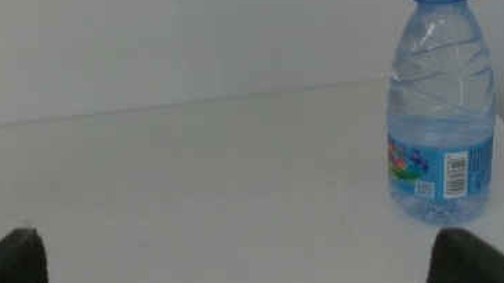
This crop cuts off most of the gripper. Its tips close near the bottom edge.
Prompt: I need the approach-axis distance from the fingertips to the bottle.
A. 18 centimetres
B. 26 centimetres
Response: B. 26 centimetres

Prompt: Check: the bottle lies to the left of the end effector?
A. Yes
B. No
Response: B. No

